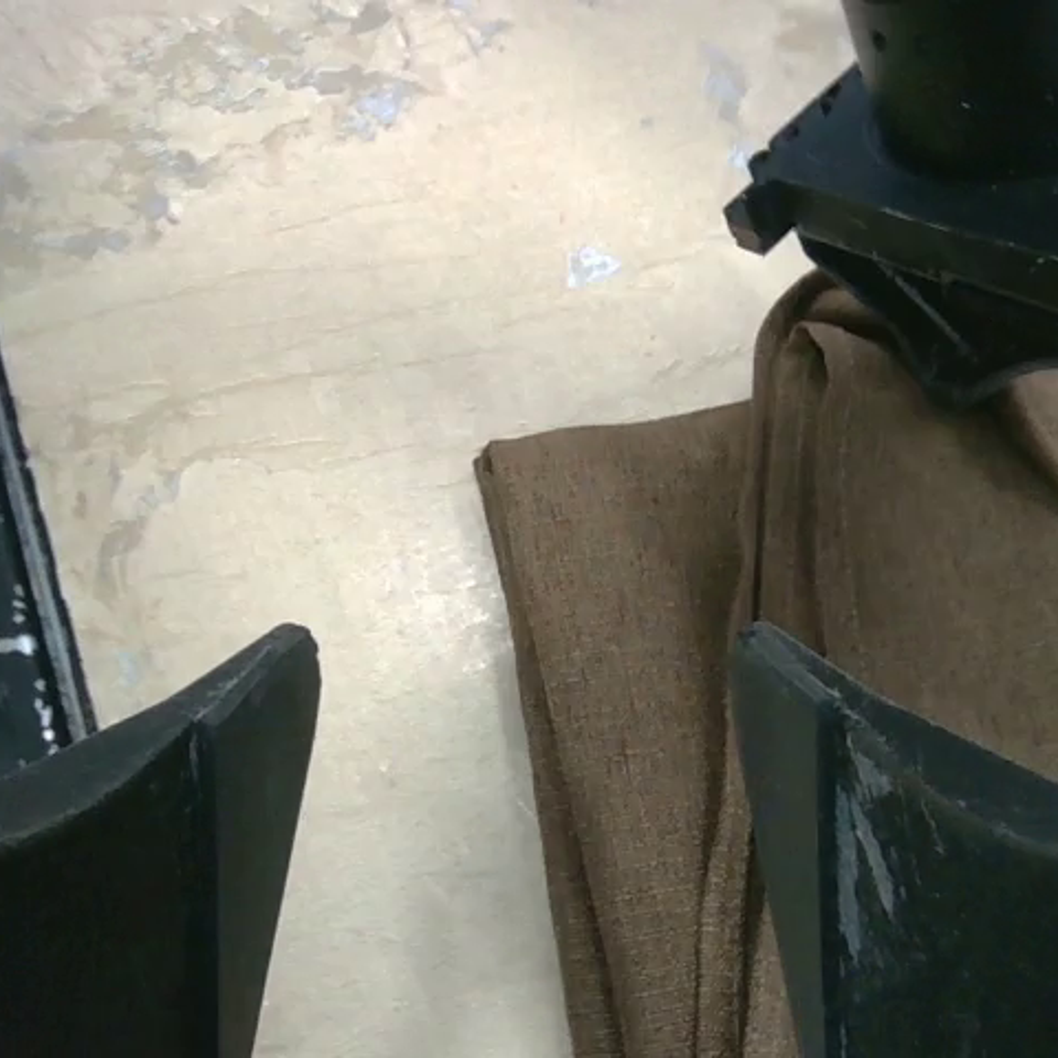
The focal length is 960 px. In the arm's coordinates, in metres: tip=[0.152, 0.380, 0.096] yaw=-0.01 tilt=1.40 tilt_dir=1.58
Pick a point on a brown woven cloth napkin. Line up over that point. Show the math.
Brown woven cloth napkin: at (882, 523)
Spot straight below the gripper: (563, 771)
Offset right in the image ≈ 0.080 m
Offset up in the image ≈ 0.061 m
Image right, in the arm's axes = (cos(yaw), sin(yaw)) = (cos(-0.01), sin(-0.01)) = (1.000, -0.010)
Image up, in the arm's axes = (-sin(yaw), cos(yaw)) = (0.010, 1.000)
Move = offset right × image right + offset up × image up = 0.080 × (1.000, -0.010) + 0.061 × (0.010, 1.000) = (0.081, 0.060) m
Target = tip + move = (0.152, 0.380) + (0.081, 0.060) = (0.233, 0.440) m
Distance to move = √(0.081² + 0.060²) = 0.101 m
Lined up before moving (within 0.02 m)? 0.101 ≥ 0.02, so no
